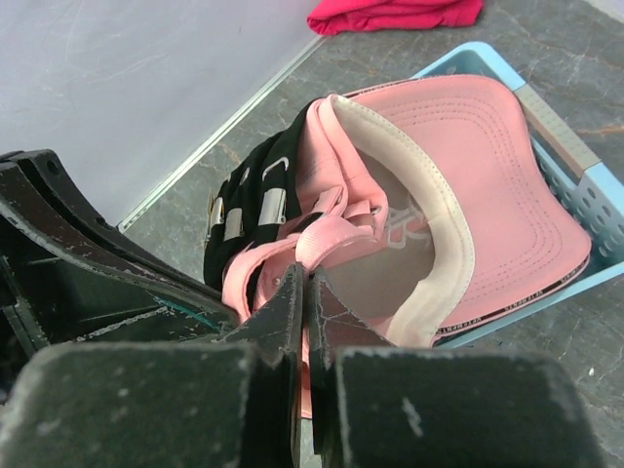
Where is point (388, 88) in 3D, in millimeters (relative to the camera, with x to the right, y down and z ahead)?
(51, -98, 254)

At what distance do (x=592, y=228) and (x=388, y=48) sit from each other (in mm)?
306

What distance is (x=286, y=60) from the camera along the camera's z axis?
1.775ft

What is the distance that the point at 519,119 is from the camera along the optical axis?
280 millimetres

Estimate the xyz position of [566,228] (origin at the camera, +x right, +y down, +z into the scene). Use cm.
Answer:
(17.2, -0.4, 25.4)

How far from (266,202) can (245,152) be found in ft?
1.054

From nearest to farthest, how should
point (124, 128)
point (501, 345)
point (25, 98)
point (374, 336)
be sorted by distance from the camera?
point (374, 336)
point (501, 345)
point (25, 98)
point (124, 128)

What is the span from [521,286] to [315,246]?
142mm

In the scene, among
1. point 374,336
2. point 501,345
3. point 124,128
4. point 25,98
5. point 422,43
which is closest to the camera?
point 374,336

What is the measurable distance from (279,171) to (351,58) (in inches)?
12.79

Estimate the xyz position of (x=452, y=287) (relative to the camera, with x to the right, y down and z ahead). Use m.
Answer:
(0.085, 0.031, 0.228)

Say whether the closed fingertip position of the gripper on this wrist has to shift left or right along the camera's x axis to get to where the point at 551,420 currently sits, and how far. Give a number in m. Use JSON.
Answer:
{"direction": "right", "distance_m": 0.021}

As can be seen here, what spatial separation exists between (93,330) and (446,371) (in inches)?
7.11

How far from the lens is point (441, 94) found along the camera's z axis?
262 mm

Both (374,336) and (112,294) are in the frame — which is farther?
(112,294)

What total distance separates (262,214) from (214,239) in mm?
65

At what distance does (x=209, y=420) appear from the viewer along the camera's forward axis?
0.100 ft

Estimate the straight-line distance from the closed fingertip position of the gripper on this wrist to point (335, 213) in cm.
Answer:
6.9

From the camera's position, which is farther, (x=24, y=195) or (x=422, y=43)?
(x=422, y=43)

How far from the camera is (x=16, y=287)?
0.483 feet

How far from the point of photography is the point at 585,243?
0.240 metres

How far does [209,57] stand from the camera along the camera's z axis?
53.3 centimetres

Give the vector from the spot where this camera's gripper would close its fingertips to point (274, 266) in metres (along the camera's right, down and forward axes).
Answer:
(-0.017, -0.001, 0.043)

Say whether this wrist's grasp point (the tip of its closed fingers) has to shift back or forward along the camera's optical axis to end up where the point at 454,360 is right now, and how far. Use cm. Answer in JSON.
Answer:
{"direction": "back", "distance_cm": 11.6}

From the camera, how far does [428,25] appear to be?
1.397 feet

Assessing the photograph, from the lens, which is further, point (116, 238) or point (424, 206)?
point (424, 206)

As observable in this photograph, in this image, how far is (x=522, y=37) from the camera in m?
0.378
